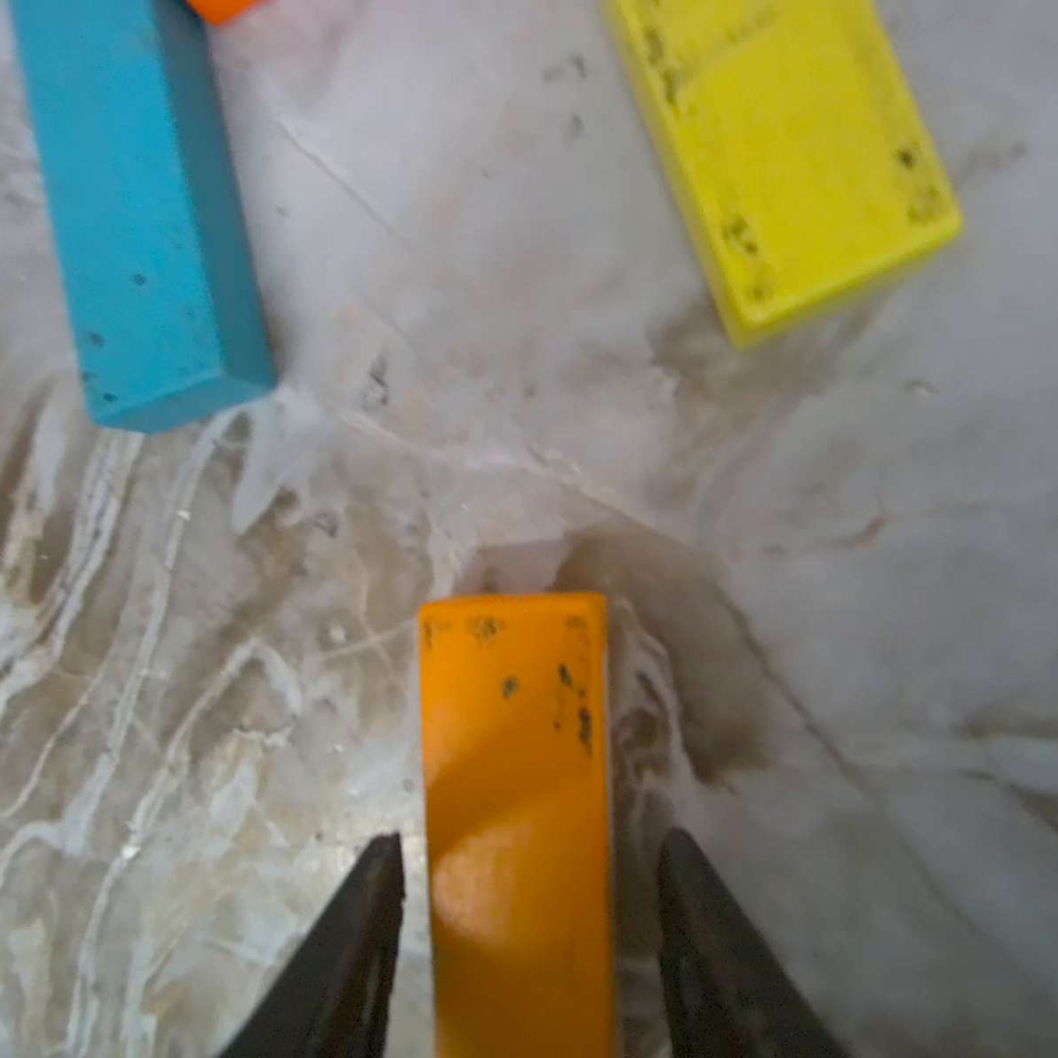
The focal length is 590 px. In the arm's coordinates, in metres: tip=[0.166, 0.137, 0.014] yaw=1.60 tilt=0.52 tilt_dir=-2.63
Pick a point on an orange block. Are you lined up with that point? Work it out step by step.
Orange block: pixel (515, 733)
Where the gripper would land: (537, 863)
Error right in the picture ≈ 0.000 m
Error up in the picture ≈ 0.023 m
Picture right, in the arm's axes = (cos(yaw), sin(yaw)) = (cos(1.60), sin(1.60)) = (-0.029, 1.000)
Picture up, in the arm's axes = (-sin(yaw), cos(yaw)) = (-1.000, -0.029)
Move = error right * picture right + error up * picture up = 0.000 * (-0.029, 1.000) + 0.023 * (-1.000, -0.029) = (-0.023, -0.001) m
Target = tip + move = (0.166, 0.137) + (-0.023, -0.001) = (0.143, 0.136) m
Distance to move = sqrt((-0.023)^2 + (-0.001)^2) = 0.023 m
Lined up (within 0.02 m)? 0.023 >= 0.02, so no
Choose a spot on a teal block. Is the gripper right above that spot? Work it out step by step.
Teal block: pixel (137, 210)
Where the gripper would land: (537, 863)
Error right in the picture ≈ -0.067 m
Error up in the picture ≈ 0.099 m
Picture right, in the arm's axes = (cos(yaw), sin(yaw)) = (cos(1.60), sin(1.60)) = (-0.029, 1.000)
Picture up, in the arm's axes = (-sin(yaw), cos(yaw)) = (-1.000, -0.029)
Move = error right * picture right + error up * picture up = -0.067 * (-0.029, 1.000) + 0.099 * (-1.000, -0.029) = (-0.097, -0.070) m
Target = tip + move = (0.166, 0.137) + (-0.097, -0.070) = (0.069, 0.067) m
Distance to move = sqrt((-0.097)^2 + (-0.070)^2) = 0.120 m
Lined up (within 0.02 m)? 0.120 >= 0.02, so no
